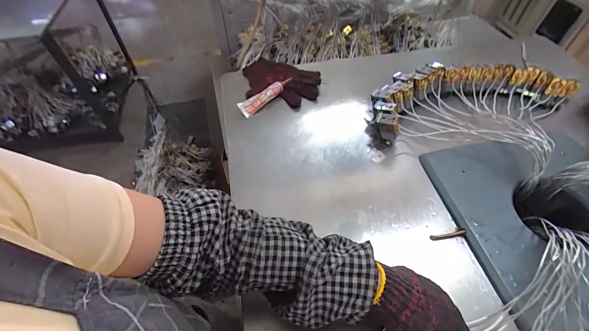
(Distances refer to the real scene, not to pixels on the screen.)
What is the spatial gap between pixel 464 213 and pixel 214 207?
40.8 centimetres

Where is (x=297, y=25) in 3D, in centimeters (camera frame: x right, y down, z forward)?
(1.1, -54.2, 110.3)

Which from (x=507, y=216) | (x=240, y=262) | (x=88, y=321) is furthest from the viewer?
(x=507, y=216)

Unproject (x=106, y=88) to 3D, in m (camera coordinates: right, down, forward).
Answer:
(-1.141, -0.468, 1.731)

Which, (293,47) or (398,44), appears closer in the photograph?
(293,47)

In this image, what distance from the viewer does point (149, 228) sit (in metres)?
0.257

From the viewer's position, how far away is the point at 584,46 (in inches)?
75.84

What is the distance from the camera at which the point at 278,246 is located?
1.006 ft

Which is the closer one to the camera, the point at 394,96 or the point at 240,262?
the point at 240,262

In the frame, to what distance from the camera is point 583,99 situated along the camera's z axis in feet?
2.238

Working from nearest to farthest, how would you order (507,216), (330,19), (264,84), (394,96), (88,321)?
(88,321)
(507,216)
(394,96)
(264,84)
(330,19)

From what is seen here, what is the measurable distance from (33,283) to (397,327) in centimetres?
30.5

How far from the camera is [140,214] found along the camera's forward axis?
0.856 feet

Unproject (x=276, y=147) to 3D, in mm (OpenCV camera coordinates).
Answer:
(-37, -36, 570)

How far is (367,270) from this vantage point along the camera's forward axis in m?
0.295

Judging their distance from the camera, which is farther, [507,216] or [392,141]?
[392,141]

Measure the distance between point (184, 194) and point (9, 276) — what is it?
0.161 metres

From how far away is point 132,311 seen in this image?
200 millimetres

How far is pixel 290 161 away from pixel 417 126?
0.884 feet

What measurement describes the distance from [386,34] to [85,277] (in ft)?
4.525

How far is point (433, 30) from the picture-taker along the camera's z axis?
47.19 inches

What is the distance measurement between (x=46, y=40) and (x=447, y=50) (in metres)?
1.631

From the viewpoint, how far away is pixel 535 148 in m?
0.485
